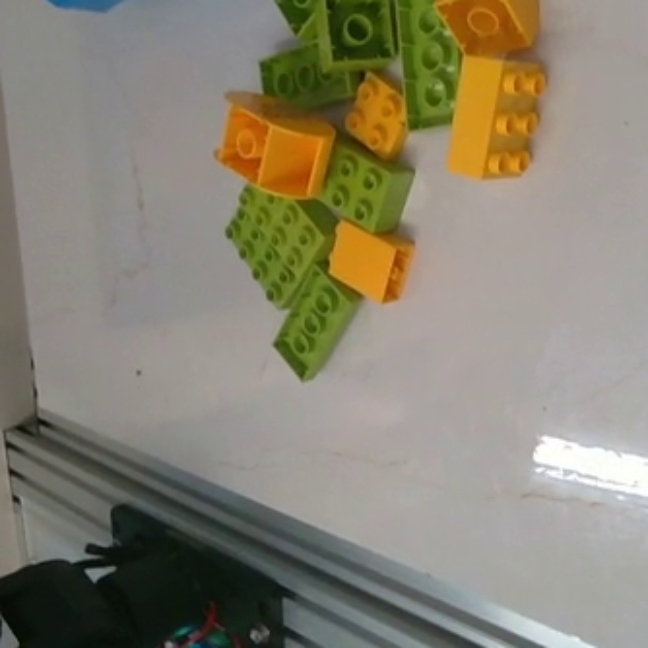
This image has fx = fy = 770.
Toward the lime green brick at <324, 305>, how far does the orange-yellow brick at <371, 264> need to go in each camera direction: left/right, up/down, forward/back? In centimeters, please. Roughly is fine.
left 2 cm; down 2 cm; forward 4 cm
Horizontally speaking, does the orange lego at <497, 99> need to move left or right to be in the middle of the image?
left
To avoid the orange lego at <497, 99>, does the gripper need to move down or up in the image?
down
